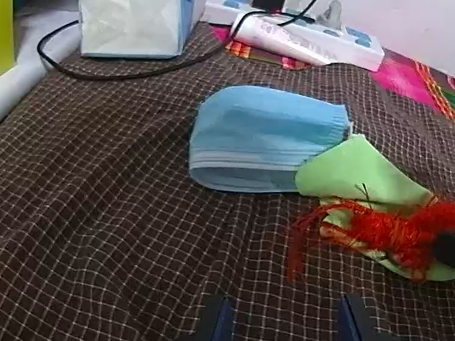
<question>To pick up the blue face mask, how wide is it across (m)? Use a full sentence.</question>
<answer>The real width of the blue face mask is roughly 0.075 metres.</answer>
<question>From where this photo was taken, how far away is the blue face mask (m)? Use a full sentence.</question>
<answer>The blue face mask appears at a camera distance of 0.201 metres.</answer>
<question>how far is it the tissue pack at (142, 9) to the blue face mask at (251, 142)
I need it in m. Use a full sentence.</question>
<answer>The distance from the tissue pack at (142, 9) to the blue face mask at (251, 142) is 0.149 metres.</answer>
